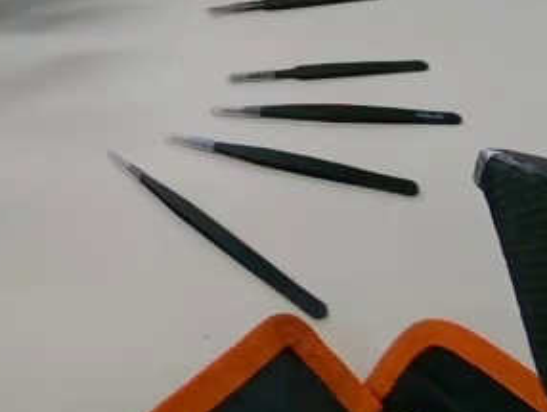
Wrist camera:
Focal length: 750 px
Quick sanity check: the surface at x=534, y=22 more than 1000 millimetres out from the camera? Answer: no
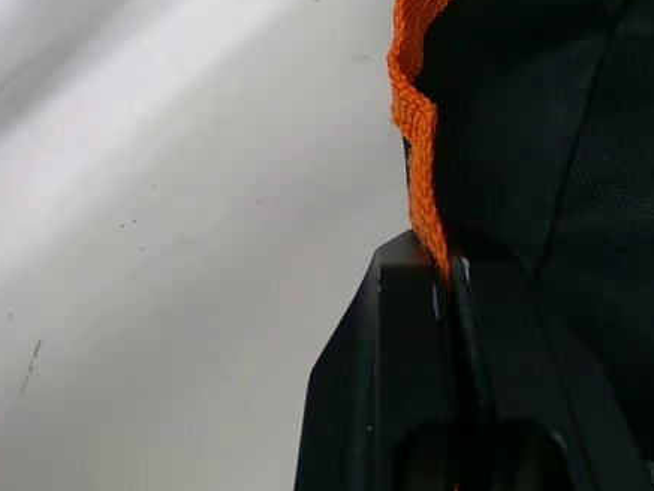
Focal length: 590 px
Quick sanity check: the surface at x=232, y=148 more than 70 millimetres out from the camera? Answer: yes
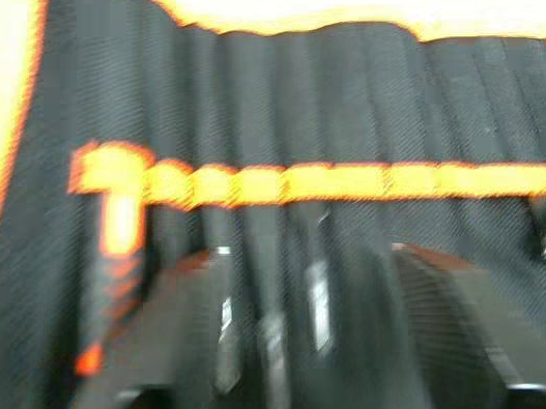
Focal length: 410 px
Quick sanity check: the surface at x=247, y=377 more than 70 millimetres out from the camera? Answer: yes
